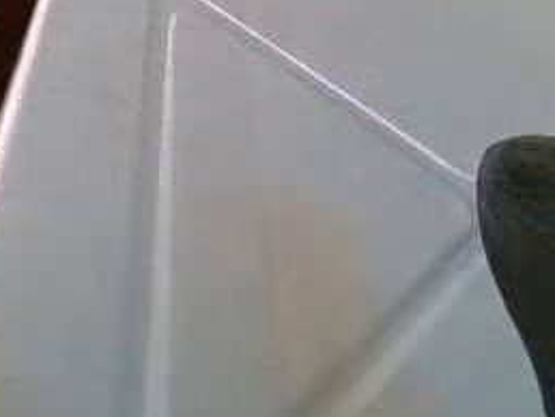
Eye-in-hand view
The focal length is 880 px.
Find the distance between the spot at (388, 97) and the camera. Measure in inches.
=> 7.8 inches
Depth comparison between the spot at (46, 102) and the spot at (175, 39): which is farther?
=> the spot at (175, 39)
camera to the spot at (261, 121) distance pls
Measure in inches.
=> 7.2 inches
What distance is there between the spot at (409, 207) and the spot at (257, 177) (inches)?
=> 1.1 inches
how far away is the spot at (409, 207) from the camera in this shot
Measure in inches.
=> 6.7 inches
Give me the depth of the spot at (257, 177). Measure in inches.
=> 6.6 inches
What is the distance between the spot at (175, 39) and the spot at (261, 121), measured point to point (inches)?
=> 1.3 inches
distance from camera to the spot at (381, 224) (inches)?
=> 6.5 inches
